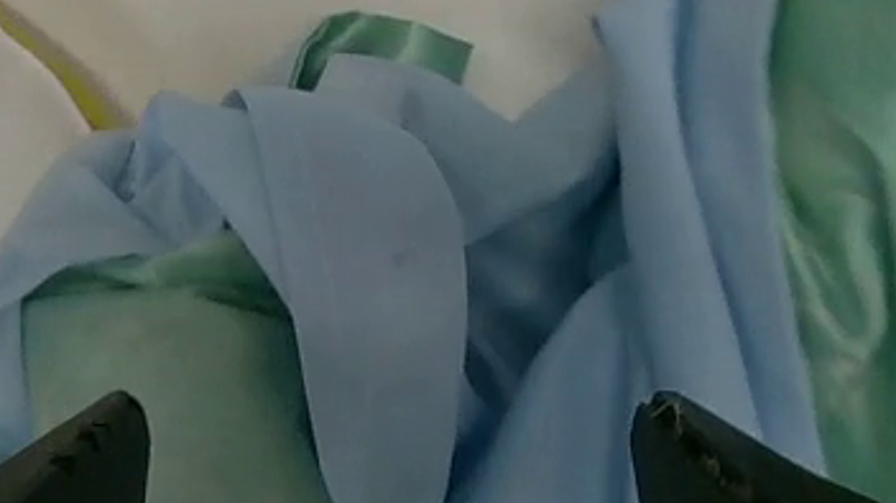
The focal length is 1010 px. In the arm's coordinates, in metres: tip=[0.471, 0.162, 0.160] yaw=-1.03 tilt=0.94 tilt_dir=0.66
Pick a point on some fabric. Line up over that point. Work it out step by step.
Fabric: pixel (488, 279)
Where the gripper would land: (475, 381)
Error right in the image ≈ 0.004 m
Error up in the image ≈ 0.029 m
Image right, in the arm's axes = (cos(yaw), sin(yaw)) = (cos(-1.03), sin(-1.03)) = (0.515, -0.857)
Image up, in the arm's axes = (-sin(yaw), cos(yaw)) = (0.857, 0.515)
Move = error right × image right + error up × image up = 0.004 × (0.515, -0.857) + 0.029 × (0.857, 0.515) = (0.027, 0.012) m
Target = tip + move = (0.471, 0.162) + (0.027, 0.012) = (0.498, 0.174) m
Length of the move = √(0.027² + 0.012²) = 0.030 m
Lined up before moving (within 0.02 m)? 0.030 ≥ 0.02, so no
